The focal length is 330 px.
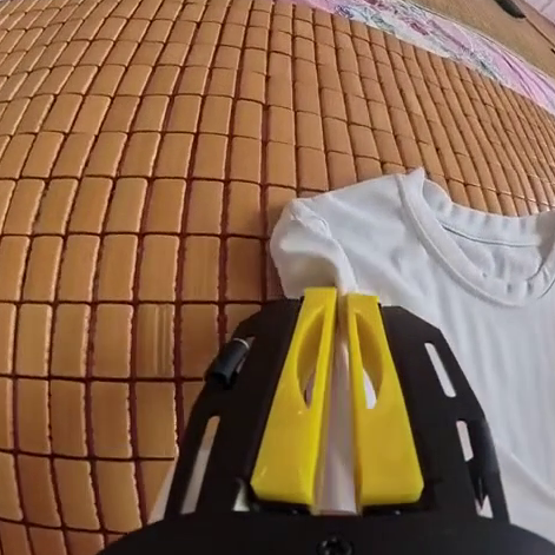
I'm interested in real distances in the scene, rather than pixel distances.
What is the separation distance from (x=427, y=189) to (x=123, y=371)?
0.862 ft

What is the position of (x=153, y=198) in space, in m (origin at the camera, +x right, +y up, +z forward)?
(-0.085, 0.053, 0.220)

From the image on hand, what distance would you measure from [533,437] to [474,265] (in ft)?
0.537

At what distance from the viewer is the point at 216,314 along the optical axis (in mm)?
201

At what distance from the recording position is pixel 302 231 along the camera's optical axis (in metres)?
0.205

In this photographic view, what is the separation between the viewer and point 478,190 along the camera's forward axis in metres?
0.300

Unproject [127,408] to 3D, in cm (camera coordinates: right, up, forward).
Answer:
(-8.6, -7.1, 17.2)

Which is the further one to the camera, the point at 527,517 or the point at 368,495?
the point at 527,517

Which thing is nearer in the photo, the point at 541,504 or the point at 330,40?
the point at 541,504

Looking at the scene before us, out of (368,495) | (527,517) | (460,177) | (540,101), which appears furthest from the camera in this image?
(540,101)

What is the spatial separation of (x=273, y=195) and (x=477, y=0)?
3.346 ft

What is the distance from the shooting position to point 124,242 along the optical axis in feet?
0.674

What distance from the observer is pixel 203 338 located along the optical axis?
0.194m

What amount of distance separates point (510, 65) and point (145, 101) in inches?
27.29

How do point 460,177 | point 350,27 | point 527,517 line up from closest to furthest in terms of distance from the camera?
point 527,517 → point 460,177 → point 350,27

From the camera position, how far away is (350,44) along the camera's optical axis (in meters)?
0.346

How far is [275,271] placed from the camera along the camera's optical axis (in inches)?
8.50

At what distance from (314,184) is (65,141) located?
0.199 m

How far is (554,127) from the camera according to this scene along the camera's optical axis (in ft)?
1.439

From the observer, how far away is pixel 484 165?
32.0 cm

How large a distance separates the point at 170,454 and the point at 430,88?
462 millimetres

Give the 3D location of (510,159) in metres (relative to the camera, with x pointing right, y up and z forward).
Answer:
(0.294, 0.159, 0.343)

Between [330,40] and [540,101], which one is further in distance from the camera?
[540,101]
